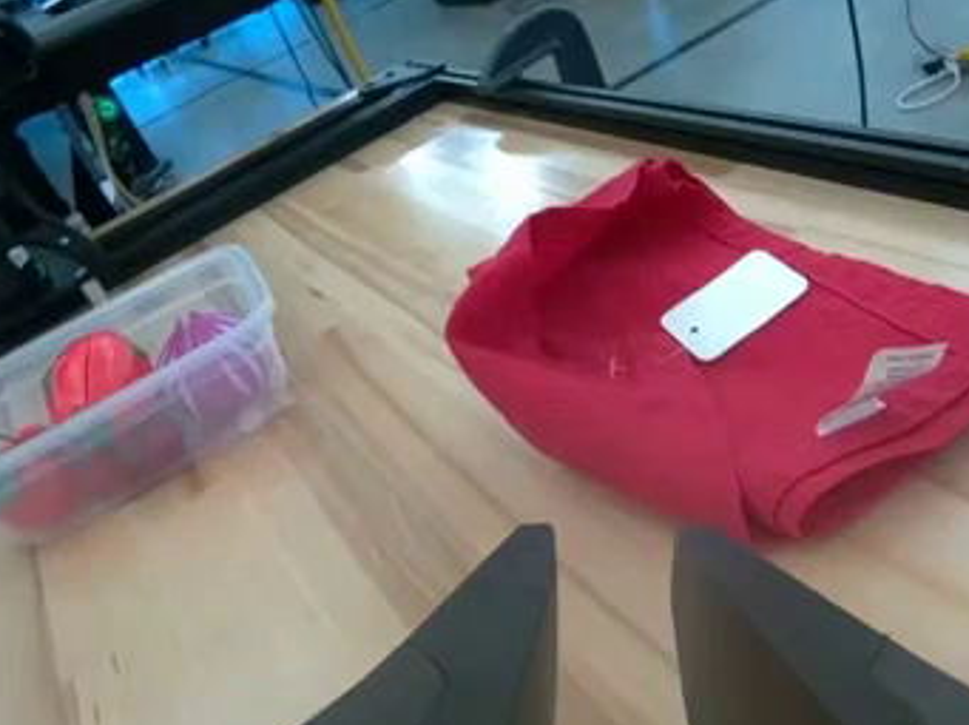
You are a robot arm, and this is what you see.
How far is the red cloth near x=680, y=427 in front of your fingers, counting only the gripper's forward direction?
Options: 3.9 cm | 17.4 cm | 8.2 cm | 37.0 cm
17.4 cm
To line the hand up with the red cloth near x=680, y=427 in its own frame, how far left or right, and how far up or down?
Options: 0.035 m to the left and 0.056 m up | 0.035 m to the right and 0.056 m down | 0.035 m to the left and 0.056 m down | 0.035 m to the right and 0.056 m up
0.035 m to the right and 0.056 m down
